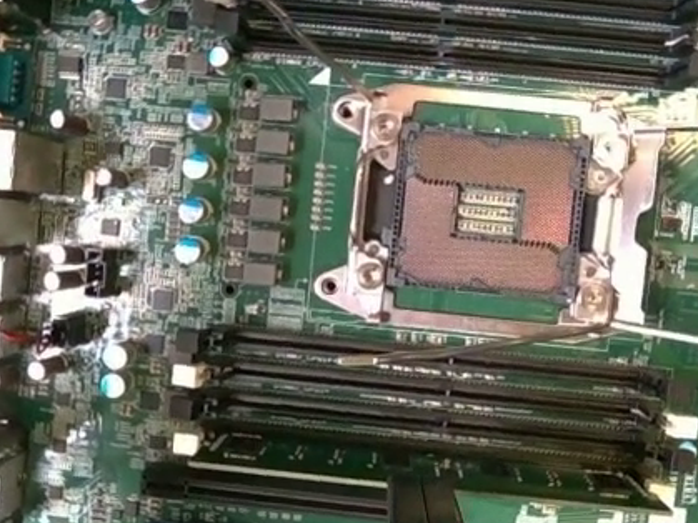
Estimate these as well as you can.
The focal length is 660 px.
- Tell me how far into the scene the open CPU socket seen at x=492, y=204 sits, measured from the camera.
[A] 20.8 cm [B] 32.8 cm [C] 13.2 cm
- A
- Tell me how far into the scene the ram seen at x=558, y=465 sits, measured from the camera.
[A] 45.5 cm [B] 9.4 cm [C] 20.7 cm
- C
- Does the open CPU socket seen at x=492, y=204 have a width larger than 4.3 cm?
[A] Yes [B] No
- A
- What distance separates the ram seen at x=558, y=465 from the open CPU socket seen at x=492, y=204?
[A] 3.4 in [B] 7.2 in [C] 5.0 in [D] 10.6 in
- A
